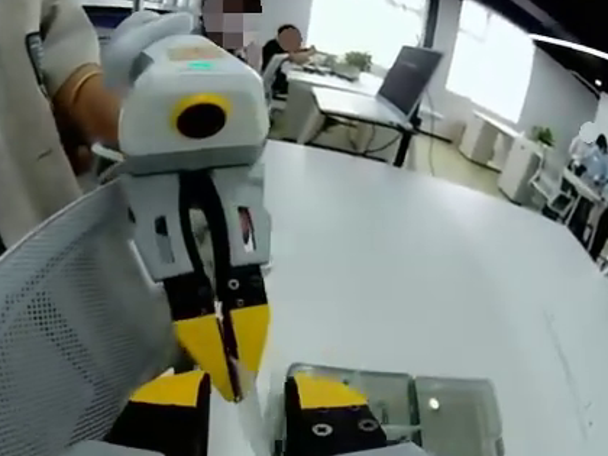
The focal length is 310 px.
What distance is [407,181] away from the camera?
0.728 m

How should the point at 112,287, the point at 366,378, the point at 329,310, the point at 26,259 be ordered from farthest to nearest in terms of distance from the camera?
the point at 329,310 > the point at 366,378 > the point at 112,287 > the point at 26,259

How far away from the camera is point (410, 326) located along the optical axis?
1.151 feet

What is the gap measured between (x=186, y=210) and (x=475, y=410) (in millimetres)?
323

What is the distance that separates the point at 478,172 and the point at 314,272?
4.149 meters

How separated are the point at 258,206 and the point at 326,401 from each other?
11.0 centimetres

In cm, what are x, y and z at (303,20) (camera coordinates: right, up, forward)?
(12.8, 303.9, 378.1)

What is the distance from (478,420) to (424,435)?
74mm

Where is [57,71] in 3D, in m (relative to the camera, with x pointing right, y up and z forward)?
(-0.250, 0.174, 0.214)

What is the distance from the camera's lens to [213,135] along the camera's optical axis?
0.134 meters

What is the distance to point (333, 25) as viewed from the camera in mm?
3805

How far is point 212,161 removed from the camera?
15.5 cm

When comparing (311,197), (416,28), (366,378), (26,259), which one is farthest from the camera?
(416,28)

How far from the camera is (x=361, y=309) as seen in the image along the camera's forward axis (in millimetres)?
360

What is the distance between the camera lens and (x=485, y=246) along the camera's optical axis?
560 millimetres

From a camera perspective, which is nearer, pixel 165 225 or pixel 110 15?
pixel 165 225

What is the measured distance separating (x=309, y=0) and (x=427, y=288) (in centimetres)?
466.4

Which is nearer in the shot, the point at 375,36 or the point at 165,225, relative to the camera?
the point at 165,225

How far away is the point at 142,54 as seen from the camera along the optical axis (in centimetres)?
11.0

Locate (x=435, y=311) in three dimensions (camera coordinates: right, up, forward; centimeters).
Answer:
(18.2, -11.0, 38.0)

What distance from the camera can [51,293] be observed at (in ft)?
0.508

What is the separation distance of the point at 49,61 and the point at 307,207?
44.0 cm

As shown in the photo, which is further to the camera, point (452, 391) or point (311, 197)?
point (311, 197)
